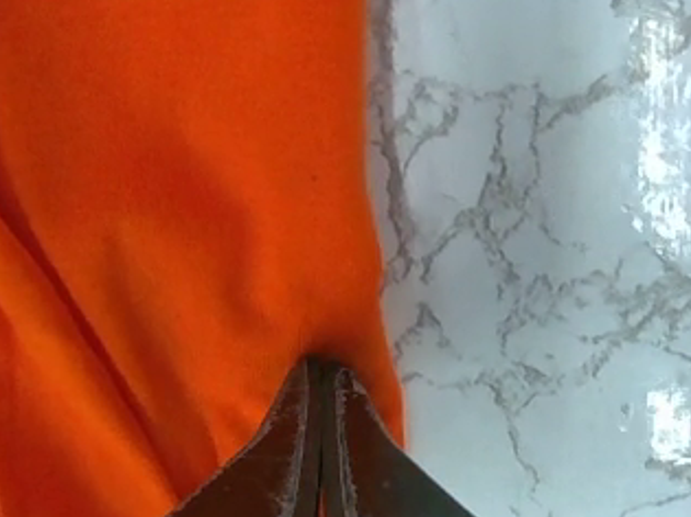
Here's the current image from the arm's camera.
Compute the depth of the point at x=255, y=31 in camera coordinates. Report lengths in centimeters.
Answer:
13.1 centimeters
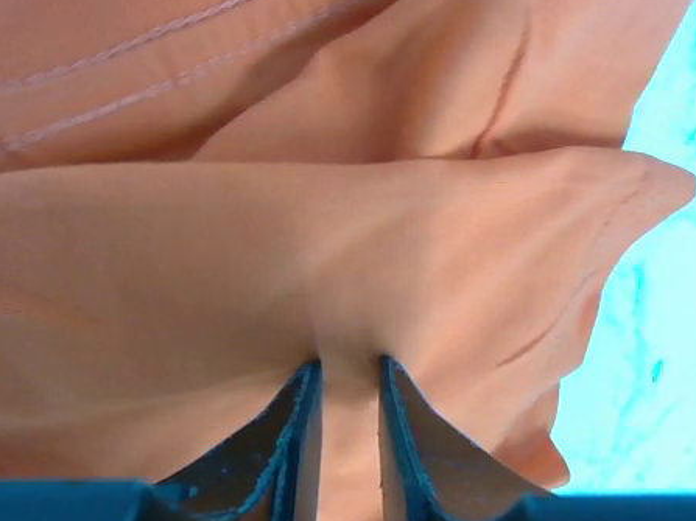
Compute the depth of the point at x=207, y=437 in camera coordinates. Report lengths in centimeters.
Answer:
14.3 centimeters
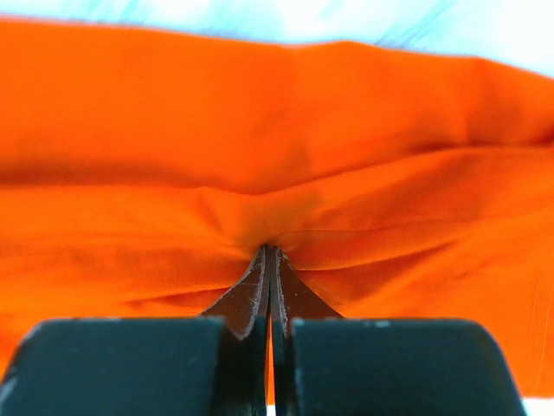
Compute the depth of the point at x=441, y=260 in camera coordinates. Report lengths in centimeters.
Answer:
15.2 centimeters
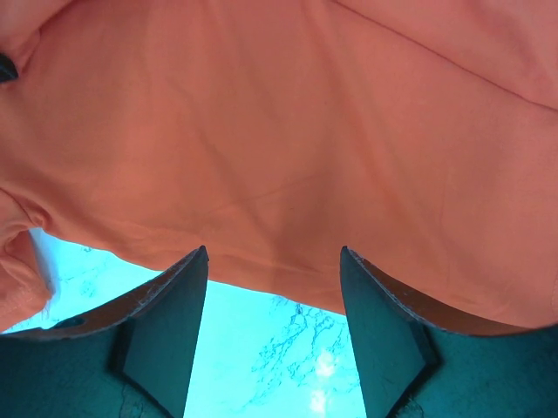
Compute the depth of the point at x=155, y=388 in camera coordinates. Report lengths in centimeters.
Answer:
8.6 centimeters
